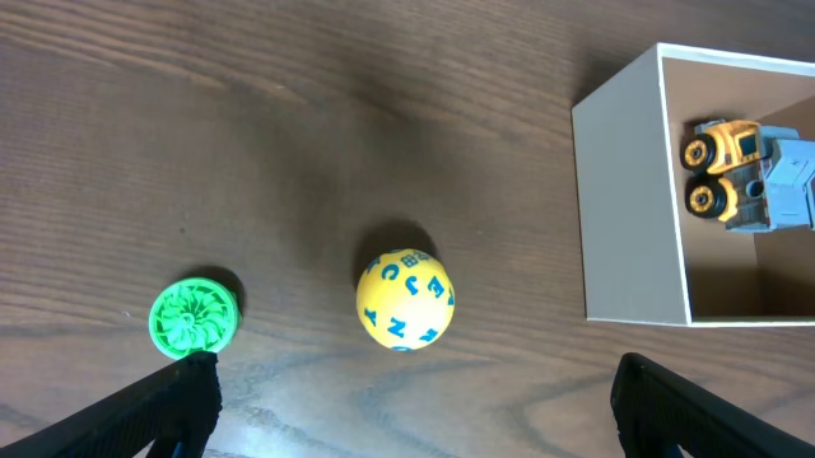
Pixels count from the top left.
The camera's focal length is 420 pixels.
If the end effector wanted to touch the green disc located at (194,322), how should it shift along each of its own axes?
In the end effector's own frame, reaching the green disc located at (194,322) takes a move of 133 mm left, 92 mm down and 133 mm forward.
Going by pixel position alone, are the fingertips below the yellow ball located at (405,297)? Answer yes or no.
Yes.
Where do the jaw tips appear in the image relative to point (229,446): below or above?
In the image, the jaw tips are above point (229,446).
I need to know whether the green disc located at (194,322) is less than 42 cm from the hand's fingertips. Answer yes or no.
yes
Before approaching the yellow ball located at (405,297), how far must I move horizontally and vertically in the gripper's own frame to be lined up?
The gripper should go 2 mm left and 74 mm down.
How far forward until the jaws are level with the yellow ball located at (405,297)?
Around 136 mm to go.
